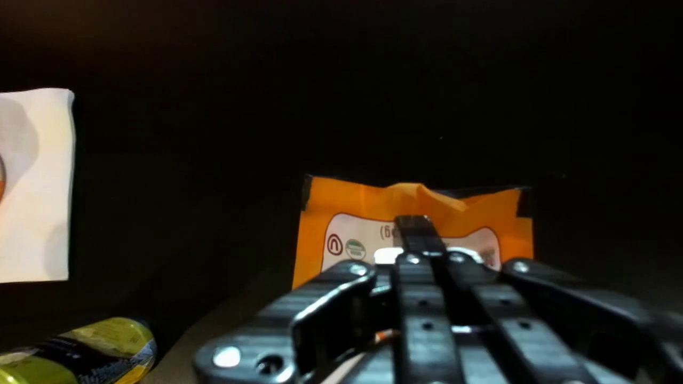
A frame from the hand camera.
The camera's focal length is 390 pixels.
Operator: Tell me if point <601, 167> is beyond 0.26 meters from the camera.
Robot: yes
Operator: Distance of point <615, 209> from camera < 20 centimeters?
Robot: no
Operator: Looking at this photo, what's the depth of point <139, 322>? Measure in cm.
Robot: around 32.6 centimeters
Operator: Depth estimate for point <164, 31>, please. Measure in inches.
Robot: around 14.7 inches
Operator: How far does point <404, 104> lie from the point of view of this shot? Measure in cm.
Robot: around 35.0 centimeters
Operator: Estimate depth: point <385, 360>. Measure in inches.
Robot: around 3.4 inches
